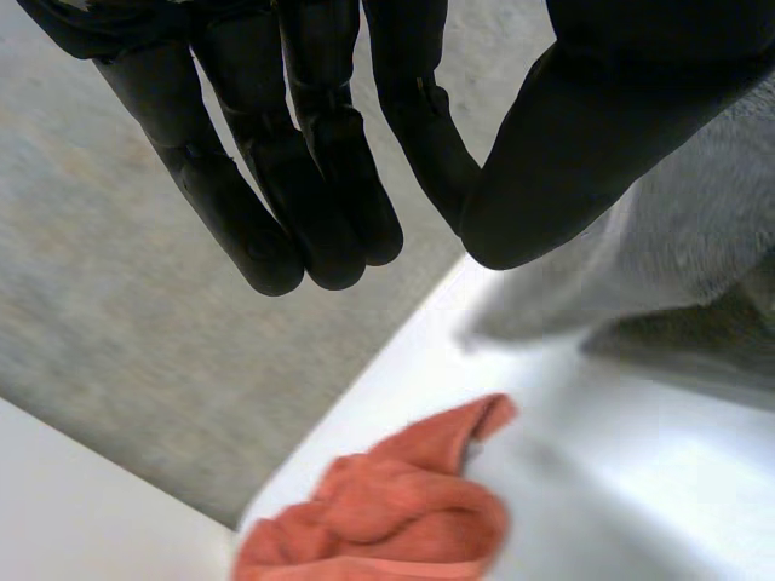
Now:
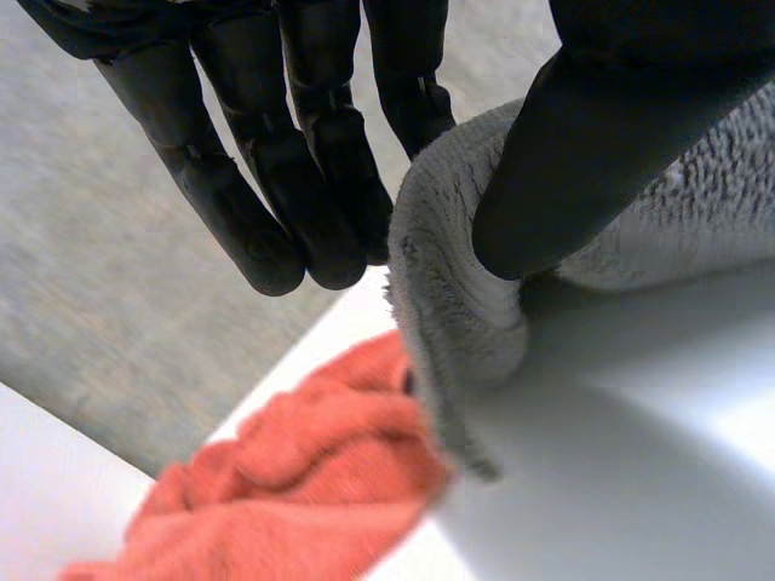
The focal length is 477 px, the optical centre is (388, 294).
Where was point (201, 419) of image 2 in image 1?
[258, 470]
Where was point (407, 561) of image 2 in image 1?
out of view
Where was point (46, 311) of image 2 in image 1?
[131, 390]
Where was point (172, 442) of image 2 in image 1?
[234, 491]
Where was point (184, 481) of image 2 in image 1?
[278, 535]
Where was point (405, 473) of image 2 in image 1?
[468, 538]
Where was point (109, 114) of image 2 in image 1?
[181, 226]
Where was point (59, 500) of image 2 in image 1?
[163, 552]
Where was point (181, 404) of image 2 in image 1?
[241, 459]
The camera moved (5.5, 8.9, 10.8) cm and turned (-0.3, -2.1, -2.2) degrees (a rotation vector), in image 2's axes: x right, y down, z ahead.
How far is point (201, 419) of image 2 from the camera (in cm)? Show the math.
Same point in image 1: (258, 470)
Lens distortion: small
With the camera's turn undone = (258, 470) rotated by (0.3, 2.1, 2.2) degrees = (270, 461)
Parallax in x = 270 - 201 = 69 px
Pixels from centre = 270 - 388 = -118 px
Depth = (focal length × move right - pixels from centre × move ahead) / parallax = (477 × 5.5 - (-118) × 10.8) / 69 = (2623.5 - (-1274.4)) / 69 = 3897.9 / 69 = 56.5 cm
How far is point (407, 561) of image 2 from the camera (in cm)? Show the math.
Same point in image 1: out of view, so can't triangulate
Estimated depth ≈ 20.0 cm
